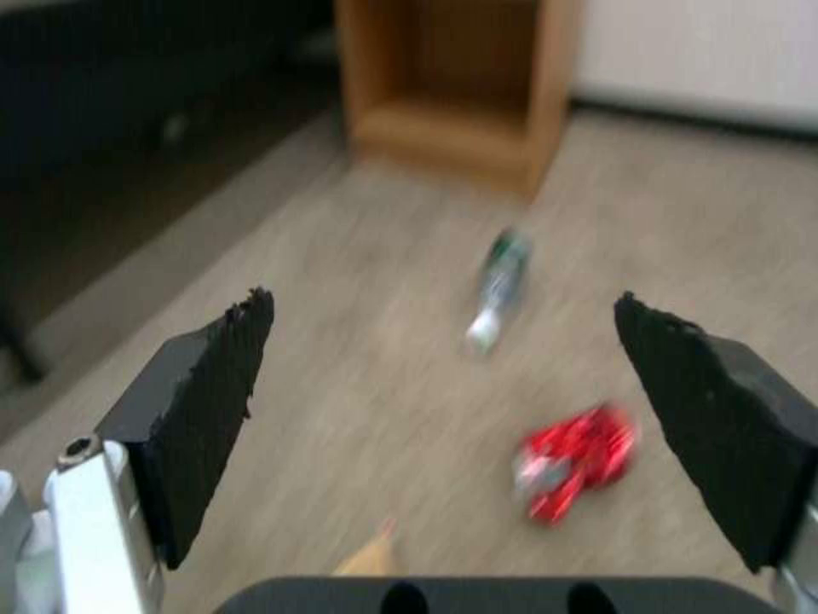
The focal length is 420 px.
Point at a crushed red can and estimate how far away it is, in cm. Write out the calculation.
Location: (584, 453)
Endpoints: (521, 493), (628, 418)
Size in the image = √((628 - 521)² + (493 - 418)²) = 131 px
Actual size ≈ 12.4 cm
Depth = focal length × actual size / size in the image = 420 × 12.4 / 131 = 39.8 cm
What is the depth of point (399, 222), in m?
0.727
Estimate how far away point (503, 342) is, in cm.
54.2
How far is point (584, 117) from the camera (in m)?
0.941
